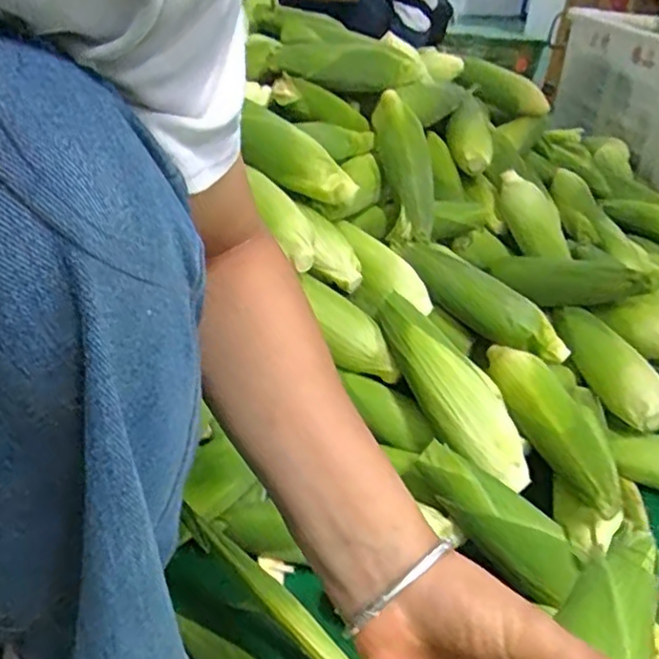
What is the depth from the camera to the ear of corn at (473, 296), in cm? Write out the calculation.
Edges: (398, 249), (567, 357)
True size parallel to the image plane ≈ 25.2 cm
Size in the image = √((567 − 398)² + (357 − 249)²) = 201 px
Focal length ≈ 650 px
Distance from the camera = focal length × true size / size in the image = 650 × 25.2 / 201 = 81.5 cm
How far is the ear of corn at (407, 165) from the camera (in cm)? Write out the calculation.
Edges: (386, 90), (429, 240)
True size parallel to the image plane ≈ 21.0 cm
Size in the image = √((429 − 386)² + (240 − 90)²) = 156 px
Distance from the camera = focal length × true size / size in the image = 650 × 21.0 / 156 = 87.5 cm
